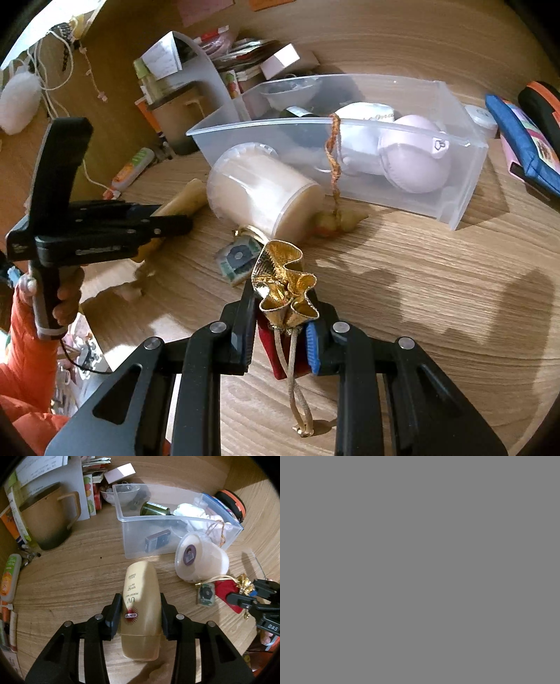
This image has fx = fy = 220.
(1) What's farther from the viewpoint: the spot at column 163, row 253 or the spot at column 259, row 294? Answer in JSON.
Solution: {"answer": "spot at column 163, row 253"}
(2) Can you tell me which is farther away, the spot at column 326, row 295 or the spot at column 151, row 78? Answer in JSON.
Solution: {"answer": "spot at column 151, row 78"}
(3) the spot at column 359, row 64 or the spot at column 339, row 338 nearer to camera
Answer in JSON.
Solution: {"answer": "spot at column 339, row 338"}
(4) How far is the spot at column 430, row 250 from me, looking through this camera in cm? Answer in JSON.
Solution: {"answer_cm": 12.5}
